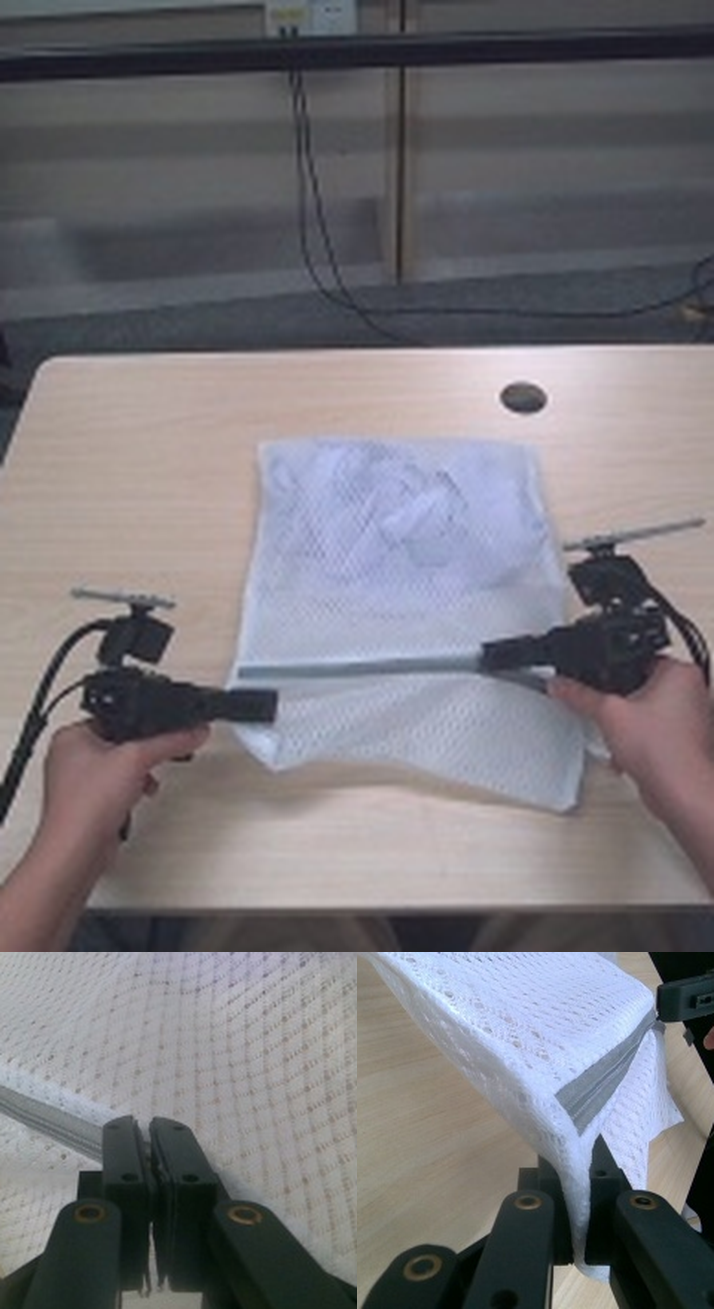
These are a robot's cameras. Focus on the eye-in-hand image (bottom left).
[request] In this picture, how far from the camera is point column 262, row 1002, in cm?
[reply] 15.9 cm or so.
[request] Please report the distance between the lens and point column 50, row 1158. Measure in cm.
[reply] Looks like 14.0 cm.
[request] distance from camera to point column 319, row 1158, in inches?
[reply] Around 5.3 in.
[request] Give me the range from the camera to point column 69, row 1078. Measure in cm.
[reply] Looks like 14.4 cm.
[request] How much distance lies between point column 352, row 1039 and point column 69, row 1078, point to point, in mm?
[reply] It comes to 98 mm.
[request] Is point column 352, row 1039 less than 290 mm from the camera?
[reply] yes
